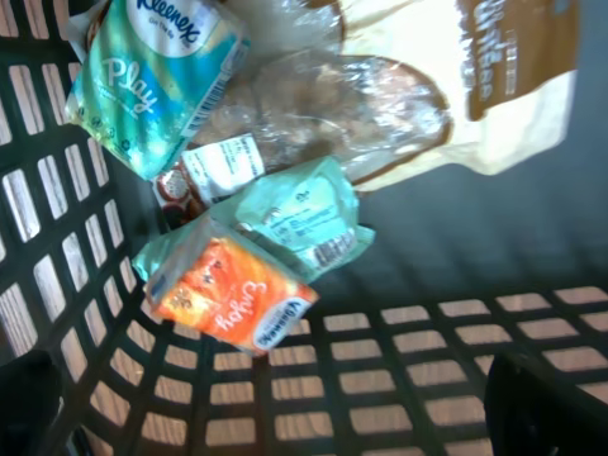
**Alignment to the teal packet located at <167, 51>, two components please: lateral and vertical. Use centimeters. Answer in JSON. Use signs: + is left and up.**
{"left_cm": 3, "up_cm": 6}

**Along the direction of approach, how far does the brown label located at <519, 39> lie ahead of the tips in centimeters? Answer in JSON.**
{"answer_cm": 14}

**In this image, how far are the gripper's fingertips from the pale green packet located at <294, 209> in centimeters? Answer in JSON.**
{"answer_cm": 13}

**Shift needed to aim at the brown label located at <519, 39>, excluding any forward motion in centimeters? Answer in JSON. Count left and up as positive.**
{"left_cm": -13, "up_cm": 7}

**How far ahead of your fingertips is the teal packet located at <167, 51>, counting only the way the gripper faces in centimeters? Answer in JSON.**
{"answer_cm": 11}

